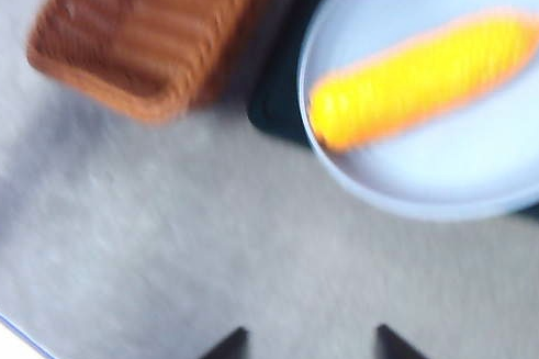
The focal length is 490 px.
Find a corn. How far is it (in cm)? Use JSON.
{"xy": [427, 75], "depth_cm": 27.7}
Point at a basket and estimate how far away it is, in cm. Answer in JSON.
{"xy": [153, 26], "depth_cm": 42.8}
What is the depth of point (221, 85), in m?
0.373
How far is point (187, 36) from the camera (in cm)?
41.0
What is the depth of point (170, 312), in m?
0.363
